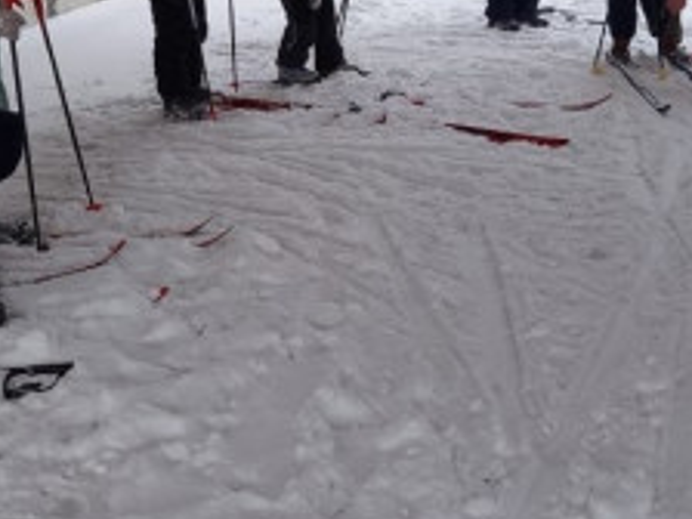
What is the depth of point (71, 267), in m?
4.297
